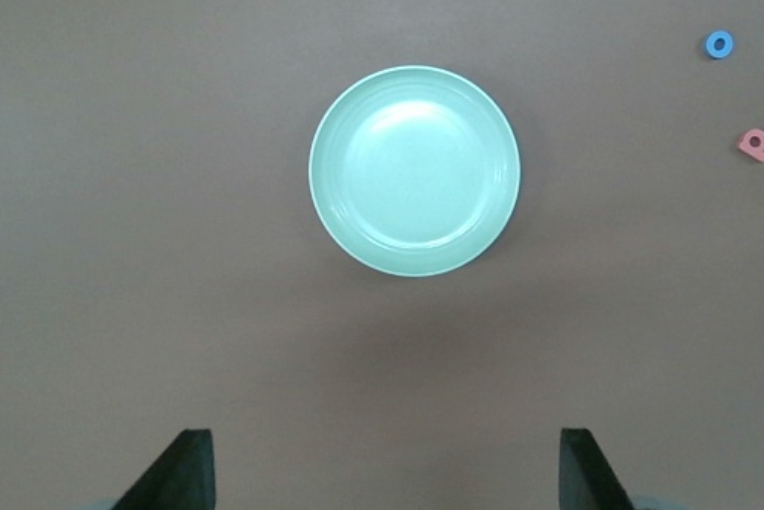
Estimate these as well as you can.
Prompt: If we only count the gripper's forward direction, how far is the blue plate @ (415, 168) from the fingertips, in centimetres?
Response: 41.3 cm.

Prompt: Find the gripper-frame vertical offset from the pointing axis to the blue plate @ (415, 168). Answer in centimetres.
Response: Up by 7.6 cm.

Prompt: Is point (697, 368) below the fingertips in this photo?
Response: No.

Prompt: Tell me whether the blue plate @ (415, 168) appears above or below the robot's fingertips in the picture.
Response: Above.

